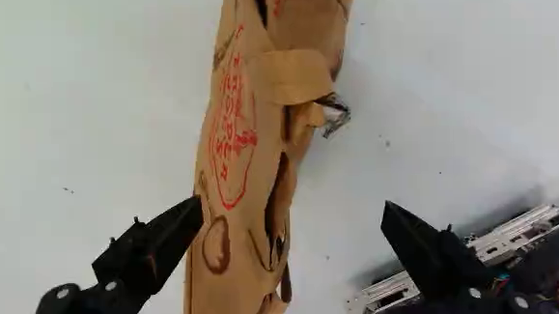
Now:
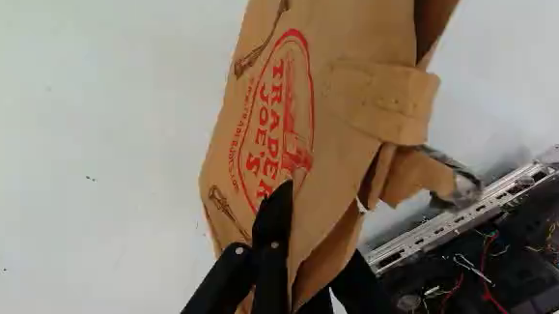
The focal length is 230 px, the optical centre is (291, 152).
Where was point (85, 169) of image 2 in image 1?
[62, 180]
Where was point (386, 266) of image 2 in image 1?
[388, 305]
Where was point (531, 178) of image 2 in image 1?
[548, 222]
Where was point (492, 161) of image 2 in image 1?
[505, 198]
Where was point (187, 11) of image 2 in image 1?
[188, 14]
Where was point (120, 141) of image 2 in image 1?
[102, 152]
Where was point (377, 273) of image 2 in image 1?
[376, 313]
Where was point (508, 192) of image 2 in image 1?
[523, 236]
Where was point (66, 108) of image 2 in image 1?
[43, 112]
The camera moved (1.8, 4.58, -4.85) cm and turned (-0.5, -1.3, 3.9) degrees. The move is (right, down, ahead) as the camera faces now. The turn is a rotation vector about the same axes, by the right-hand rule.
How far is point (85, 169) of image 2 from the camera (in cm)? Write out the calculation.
Same point in image 1: (62, 180)
Lens distortion: too large to triangulate
Depth by eye ≈ 52.8 cm
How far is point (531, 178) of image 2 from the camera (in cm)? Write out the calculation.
Same point in image 1: (548, 222)
Lens distortion: too large to triangulate
Depth by eye ≈ 48.0 cm
